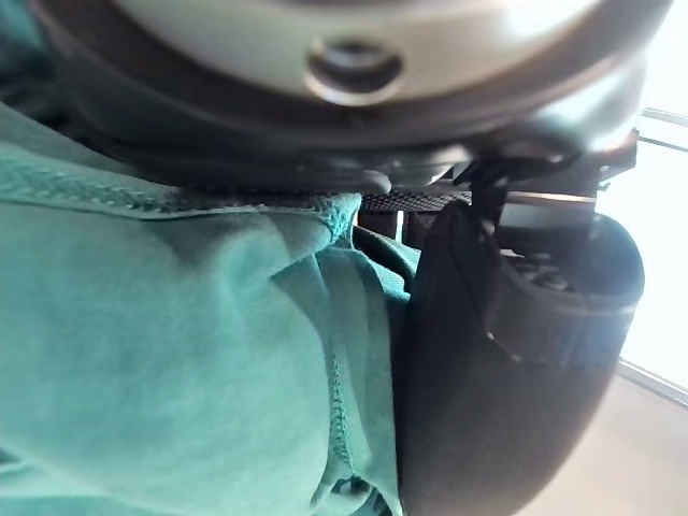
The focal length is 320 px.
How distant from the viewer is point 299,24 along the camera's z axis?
0.04m

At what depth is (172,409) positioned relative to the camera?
0.06 metres

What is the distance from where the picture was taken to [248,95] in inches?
1.94

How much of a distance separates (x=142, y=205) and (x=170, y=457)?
4.8cm

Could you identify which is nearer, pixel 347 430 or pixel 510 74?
pixel 510 74

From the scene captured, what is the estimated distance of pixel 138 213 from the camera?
0.06 m

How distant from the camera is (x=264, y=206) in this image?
2.67 inches

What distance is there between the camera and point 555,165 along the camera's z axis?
0.06 metres

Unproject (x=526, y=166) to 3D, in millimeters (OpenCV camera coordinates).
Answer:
(29, -19, 56)

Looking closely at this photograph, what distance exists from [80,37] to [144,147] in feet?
0.06

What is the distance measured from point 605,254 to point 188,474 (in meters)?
0.09

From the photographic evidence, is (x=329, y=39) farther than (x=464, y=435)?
No

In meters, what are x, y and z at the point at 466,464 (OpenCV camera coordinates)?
(0.022, 0.038, 0.066)

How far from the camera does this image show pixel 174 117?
5.1cm

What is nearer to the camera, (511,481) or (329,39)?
(329,39)

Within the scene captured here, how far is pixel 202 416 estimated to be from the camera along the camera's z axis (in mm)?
63

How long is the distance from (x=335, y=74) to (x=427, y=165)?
2.3cm
